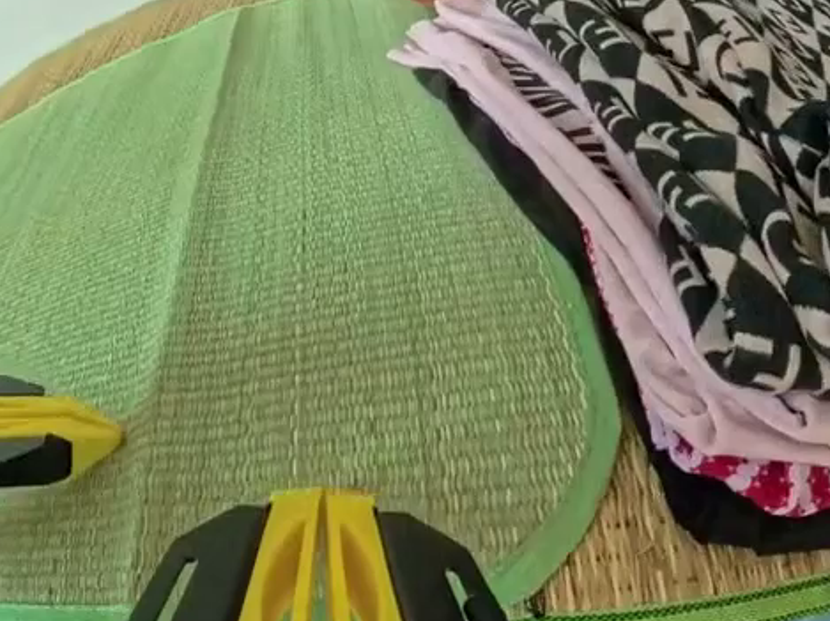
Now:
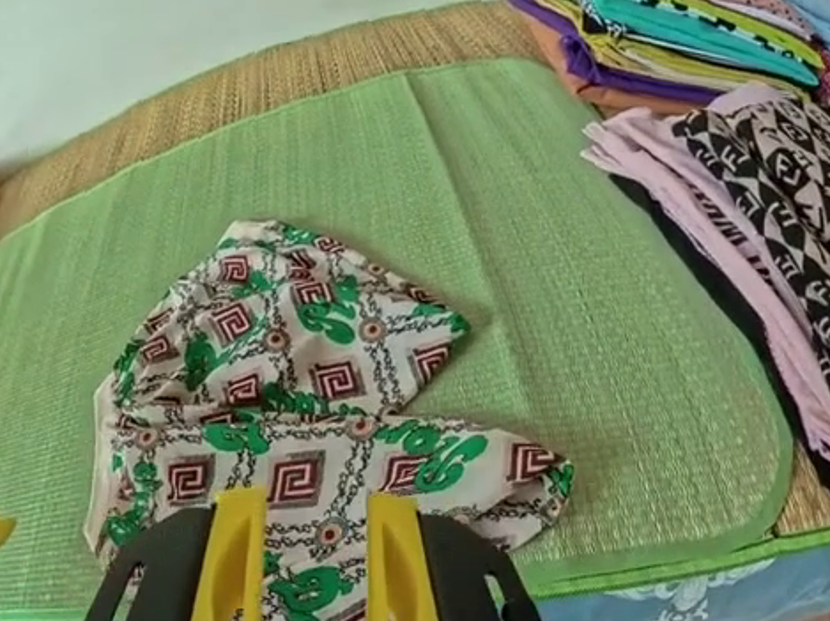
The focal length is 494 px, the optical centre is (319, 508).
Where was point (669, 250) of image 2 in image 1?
[465, 146]
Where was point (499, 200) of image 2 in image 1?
[260, 120]
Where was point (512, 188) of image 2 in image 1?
[282, 104]
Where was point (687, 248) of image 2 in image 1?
[489, 138]
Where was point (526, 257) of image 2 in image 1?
[255, 180]
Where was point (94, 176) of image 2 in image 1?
out of view
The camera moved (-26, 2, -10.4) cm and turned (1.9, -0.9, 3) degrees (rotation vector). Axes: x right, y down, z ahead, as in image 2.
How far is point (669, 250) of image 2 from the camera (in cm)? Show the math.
Match in image 1: (465, 146)
Lens distortion: too large to triangulate
Depth by eye: about 38.3 cm
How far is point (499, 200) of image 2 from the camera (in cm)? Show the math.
Match in image 1: (260, 120)
Lens distortion: too large to triangulate
Depth by eye: about 46.3 cm
